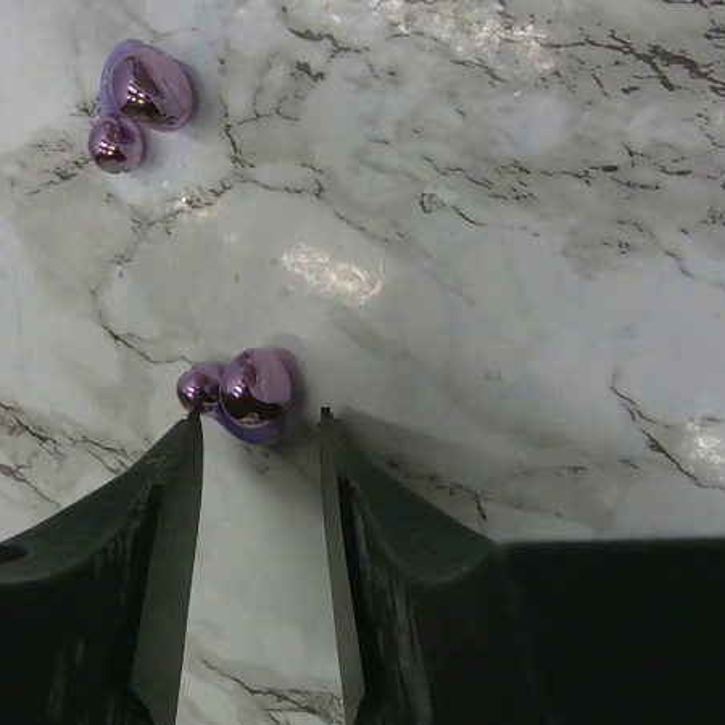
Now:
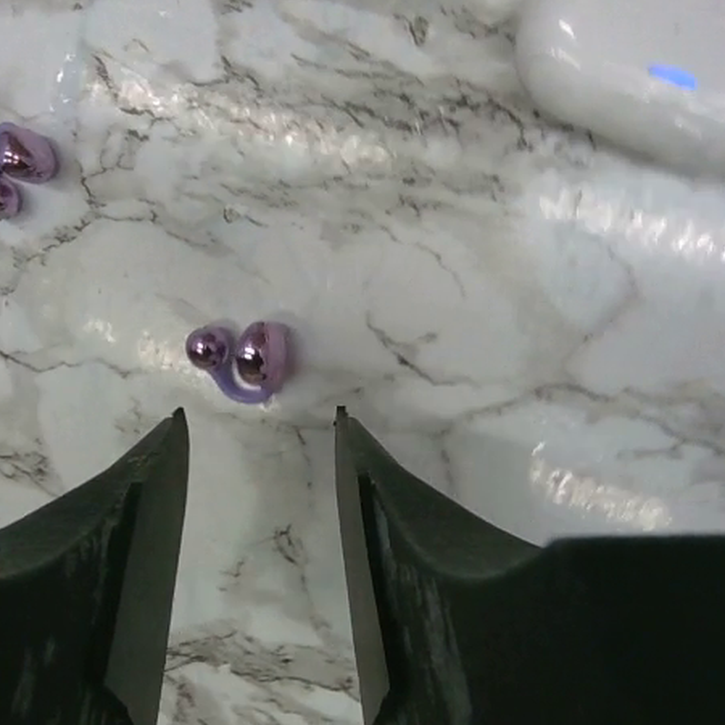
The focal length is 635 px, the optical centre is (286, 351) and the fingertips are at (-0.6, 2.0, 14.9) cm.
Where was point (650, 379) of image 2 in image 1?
out of view
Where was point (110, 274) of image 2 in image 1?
[252, 259]
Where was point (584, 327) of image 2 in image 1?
out of view
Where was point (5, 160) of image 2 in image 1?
[128, 97]
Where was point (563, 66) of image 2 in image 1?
out of view
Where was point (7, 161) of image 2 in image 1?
[130, 99]
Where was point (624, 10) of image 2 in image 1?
out of view
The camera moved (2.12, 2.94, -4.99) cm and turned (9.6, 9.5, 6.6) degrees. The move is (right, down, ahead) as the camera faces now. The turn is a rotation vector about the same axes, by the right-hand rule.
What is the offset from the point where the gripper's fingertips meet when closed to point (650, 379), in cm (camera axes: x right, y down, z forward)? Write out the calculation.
In image 1: out of view, so can't triangulate
Depth by eye ~ 16.4 cm
Right of the camera = (x - centre x) * depth / focal length = (650 - 286) * 16.4 / 635 = 9.4 cm
Down from the camera = (y - centre y) * depth / focal length = (379 - 351) * 16.4 / 635 = 0.7 cm
Offset = (right, down, depth) - fingertips = (9.4, 0.7, 16.4) - (-0.6, 2.0, 14.9) = (10.0, -1.3, 1.5) cm
Between the fingers? no
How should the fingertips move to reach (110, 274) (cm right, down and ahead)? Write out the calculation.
In image 1: (252, 259)
Lens distortion: small
With the camera's turn undone = (252, 259) rotated by (-9.6, -9.5, -6.6) degrees = (141, 376)
Parallax in y = 376 - 274 = 102 px
Pixels from centre = 376 - 351 = 25 px
Depth = (focal length * move down - pixels from centre * move ahead) / parallax = (635 * 2.94 - 25 * (-4.99)) / 102 = (1866.9 - (-124.75)) / 102 = 1991.65 / 102 = 19.5 cm
Right of the camera = (x - centre x) * depth / focal length = (110 - 286) * 19.5 / 635 = -5.4 cm
Down from the camera = (y - centre y) * depth / focal length = (274 - 351) * 19.5 / 635 = -2.4 cm
Offset = (right, down, depth) - fingertips = (-5.4, -2.4, 19.5) - (-0.6, 2.0, 14.9) = (-4.8, -4.4, 4.6) cm
Between the fingers? no
